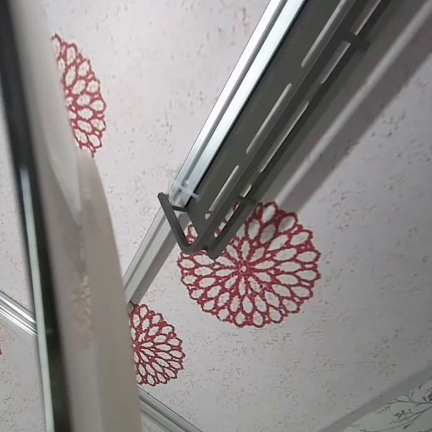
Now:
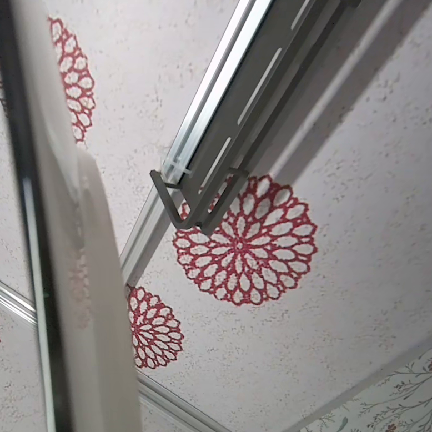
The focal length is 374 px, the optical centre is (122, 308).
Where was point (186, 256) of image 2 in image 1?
[190, 277]
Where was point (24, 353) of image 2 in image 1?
[25, 366]
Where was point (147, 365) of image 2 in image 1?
[147, 381]
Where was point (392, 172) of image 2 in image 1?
[395, 205]
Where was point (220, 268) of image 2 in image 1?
[224, 290]
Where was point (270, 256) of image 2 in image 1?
[274, 281]
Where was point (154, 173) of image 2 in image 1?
[161, 195]
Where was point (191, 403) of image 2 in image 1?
[190, 422]
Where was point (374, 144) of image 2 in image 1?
[378, 177]
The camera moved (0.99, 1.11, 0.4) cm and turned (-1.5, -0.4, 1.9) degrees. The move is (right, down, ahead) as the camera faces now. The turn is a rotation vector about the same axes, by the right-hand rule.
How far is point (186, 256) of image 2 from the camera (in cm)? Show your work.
Same point in image 1: (190, 277)
Lens distortion: small
Without the rotation = (190, 277) rotated by (1.5, 0.4, -1.9) degrees = (192, 265)
Shift in y = 265 − 256 = 9 px, too small to triangulate
Depth ≈ 61.8 cm
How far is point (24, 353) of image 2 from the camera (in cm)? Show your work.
Same point in image 1: (25, 366)
Lens distortion: small, but non-square pixels can throw off triangulation
Depth ≈ 78.5 cm
